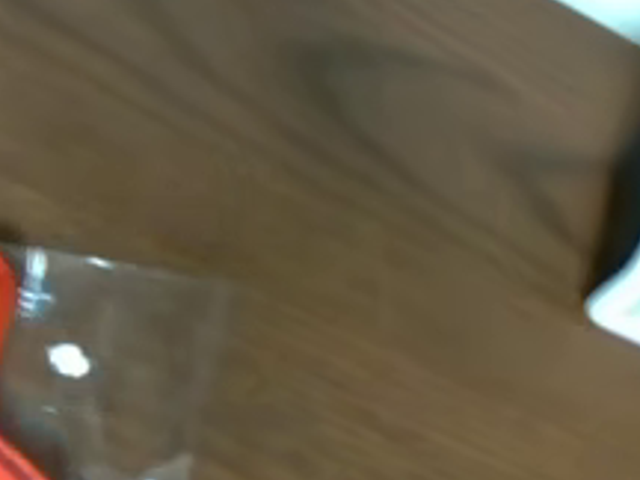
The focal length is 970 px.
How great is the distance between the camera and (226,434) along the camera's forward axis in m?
0.39

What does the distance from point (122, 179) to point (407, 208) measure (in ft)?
0.42

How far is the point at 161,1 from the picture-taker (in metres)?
0.44

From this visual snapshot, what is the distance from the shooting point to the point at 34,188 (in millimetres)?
395

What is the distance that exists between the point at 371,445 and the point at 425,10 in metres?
0.22

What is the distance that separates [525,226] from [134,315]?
19.3 cm

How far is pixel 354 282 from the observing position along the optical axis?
43.0 centimetres

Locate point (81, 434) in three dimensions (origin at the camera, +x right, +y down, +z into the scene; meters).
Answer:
(-0.090, 0.075, 0.369)

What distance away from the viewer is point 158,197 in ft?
1.35

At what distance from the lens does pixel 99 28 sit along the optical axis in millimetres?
425

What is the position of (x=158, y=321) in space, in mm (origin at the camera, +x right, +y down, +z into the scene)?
(-65, 34, 395)

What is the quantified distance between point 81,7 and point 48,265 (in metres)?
0.12

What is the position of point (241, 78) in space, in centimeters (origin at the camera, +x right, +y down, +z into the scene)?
(-3.4, -7.1, 44.1)

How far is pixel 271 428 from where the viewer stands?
0.40 m

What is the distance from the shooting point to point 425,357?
1.411ft

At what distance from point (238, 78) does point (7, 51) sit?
0.10m

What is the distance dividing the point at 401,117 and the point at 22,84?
16.9 cm

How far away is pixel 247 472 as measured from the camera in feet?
1.28
